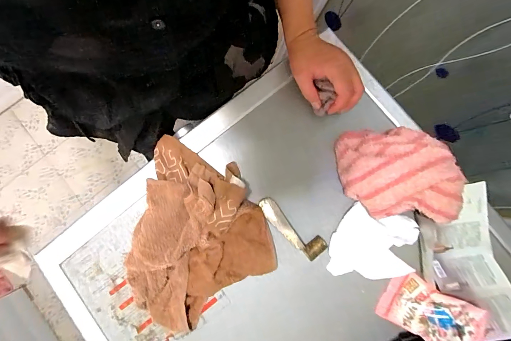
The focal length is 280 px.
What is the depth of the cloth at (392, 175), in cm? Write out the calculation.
Edge pixels: (338, 176), (464, 176)
True size ≈ 17.0 cm
Size in pixels = 464 - 338 = 126 px
Distance from the camera = focal length · true size / size in pixels = 280 · 17.0 / 126 = 37.8 cm
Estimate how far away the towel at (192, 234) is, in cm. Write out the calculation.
Edge pixels: (173, 136), (173, 333)
True size ≈ 28.4 cm
Size in pixels = 333 - 136 = 197 px
Distance from the camera = focal length · true size / size in pixels = 280 · 28.4 / 197 = 40.4 cm
